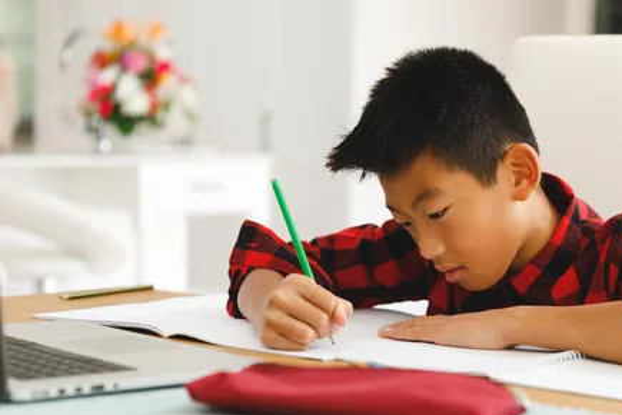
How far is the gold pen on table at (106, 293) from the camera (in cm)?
173.7
